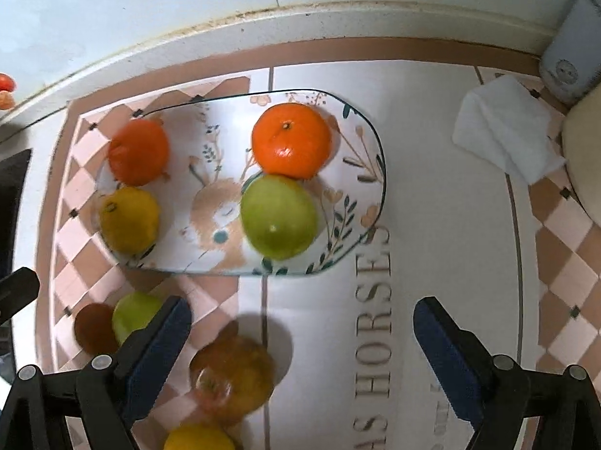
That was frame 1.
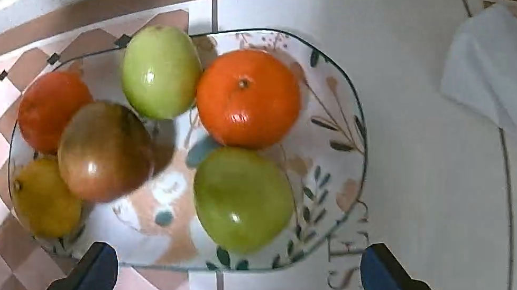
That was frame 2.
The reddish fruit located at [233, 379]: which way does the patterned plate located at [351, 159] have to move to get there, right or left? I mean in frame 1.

Left.

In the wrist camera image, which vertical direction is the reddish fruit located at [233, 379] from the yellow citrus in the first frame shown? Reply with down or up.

Down.

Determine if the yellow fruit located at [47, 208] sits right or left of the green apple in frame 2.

Left.

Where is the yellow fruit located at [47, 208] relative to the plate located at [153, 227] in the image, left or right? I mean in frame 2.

Left.

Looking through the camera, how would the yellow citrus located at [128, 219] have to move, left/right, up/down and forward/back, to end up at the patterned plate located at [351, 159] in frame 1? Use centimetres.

Right 18.0 cm / up 4.9 cm / forward 3.0 cm.

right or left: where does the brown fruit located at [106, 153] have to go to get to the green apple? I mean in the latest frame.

Right.

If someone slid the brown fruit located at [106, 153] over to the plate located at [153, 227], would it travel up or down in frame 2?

Down.

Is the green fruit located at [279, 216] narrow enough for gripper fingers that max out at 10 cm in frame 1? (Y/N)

Y.

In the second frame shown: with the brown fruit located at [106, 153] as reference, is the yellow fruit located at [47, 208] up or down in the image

Down.

